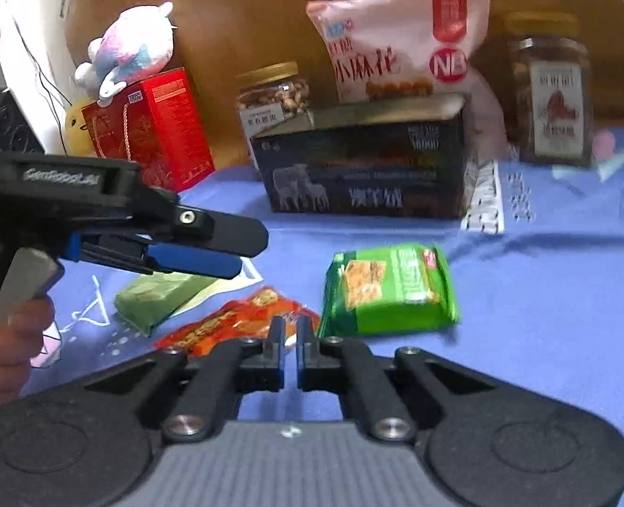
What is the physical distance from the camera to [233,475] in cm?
4.7

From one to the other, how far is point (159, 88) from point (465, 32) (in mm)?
440

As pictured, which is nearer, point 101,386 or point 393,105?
point 101,386

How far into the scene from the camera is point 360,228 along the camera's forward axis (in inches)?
11.85

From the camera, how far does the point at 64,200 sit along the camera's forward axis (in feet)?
0.344

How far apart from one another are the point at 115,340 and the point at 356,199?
236mm

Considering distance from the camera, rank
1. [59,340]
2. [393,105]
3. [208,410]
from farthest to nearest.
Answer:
[393,105], [59,340], [208,410]

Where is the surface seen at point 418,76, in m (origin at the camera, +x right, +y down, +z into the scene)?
(0.120, -0.193, 0.339)

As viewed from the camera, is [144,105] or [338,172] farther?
[144,105]

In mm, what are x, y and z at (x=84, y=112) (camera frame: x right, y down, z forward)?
(-427, -265, 523)

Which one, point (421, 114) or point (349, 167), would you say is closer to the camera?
point (421, 114)

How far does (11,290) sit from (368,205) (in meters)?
0.278

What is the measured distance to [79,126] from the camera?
0.553 metres

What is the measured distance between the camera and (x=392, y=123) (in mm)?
255

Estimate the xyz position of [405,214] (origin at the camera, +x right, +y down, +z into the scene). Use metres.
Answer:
(0.081, -0.033, 0.295)

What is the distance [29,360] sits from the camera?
14.1 cm

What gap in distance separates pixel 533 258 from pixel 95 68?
627mm

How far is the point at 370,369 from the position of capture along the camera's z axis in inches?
3.14

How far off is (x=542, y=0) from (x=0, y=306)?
0.569 m

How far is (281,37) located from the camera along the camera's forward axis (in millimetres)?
453

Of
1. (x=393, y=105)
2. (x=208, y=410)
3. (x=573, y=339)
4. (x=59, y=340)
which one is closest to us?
(x=208, y=410)

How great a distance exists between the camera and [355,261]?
0.710 feet

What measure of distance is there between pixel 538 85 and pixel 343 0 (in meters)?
0.262
